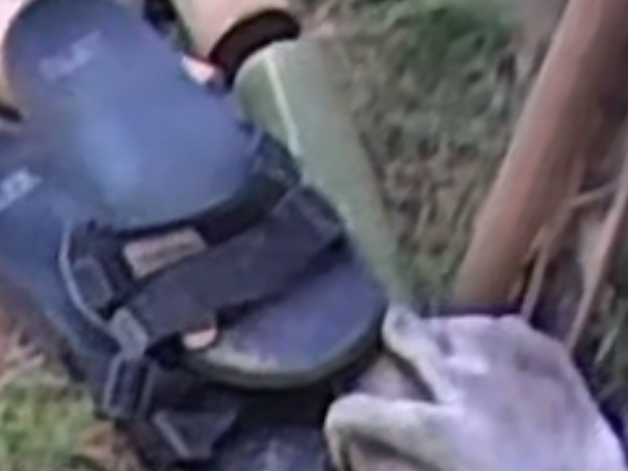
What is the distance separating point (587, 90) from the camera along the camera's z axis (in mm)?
909

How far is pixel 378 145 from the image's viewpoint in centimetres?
114.3

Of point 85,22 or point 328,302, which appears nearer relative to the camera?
point 328,302

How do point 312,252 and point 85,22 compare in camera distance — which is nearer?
point 312,252

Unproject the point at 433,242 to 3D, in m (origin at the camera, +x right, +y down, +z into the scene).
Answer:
(0.064, 0.004, 1.073)

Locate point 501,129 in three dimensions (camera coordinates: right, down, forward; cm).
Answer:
(10.6, -6.0, 113.0)

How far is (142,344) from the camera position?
987mm

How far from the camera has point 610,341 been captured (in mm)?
994

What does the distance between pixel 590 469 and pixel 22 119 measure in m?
0.364

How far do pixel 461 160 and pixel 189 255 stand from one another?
20.7 centimetres

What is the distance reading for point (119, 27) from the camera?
1100 mm

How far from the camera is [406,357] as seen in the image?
96.9cm

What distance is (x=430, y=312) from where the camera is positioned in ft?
3.322

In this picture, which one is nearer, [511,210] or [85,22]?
[511,210]

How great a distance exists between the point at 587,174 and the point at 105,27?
29.9cm

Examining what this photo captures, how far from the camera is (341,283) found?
0.993 metres

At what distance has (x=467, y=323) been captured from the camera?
3.213ft

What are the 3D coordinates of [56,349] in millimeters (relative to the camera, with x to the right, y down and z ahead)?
(-135, 60, 1013)

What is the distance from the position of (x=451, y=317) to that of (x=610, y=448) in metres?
0.102

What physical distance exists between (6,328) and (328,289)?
17.6 cm

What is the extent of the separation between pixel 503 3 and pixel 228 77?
16.6cm
